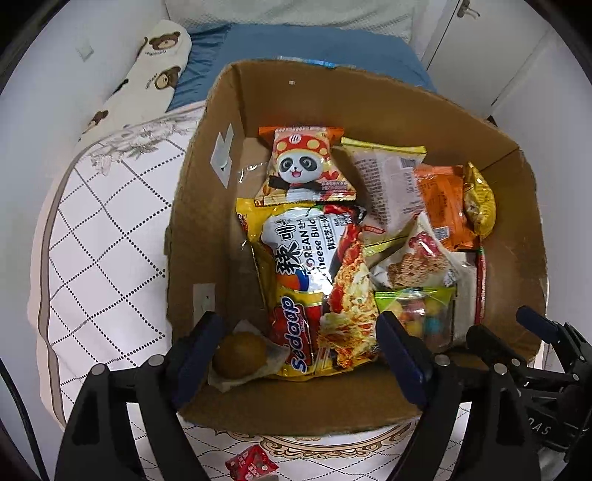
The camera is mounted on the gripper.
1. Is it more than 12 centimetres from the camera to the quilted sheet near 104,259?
Yes
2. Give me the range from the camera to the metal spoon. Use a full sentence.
No metal spoon in view, so I can't say.
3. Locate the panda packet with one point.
303,167
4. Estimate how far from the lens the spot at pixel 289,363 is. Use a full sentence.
The range from the camera to the spot at pixel 289,363 is 16.4 centimetres.
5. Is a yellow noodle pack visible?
Yes
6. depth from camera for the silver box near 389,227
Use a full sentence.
I can't tell, because I don't see any silver box.
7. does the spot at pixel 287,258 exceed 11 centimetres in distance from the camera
Yes
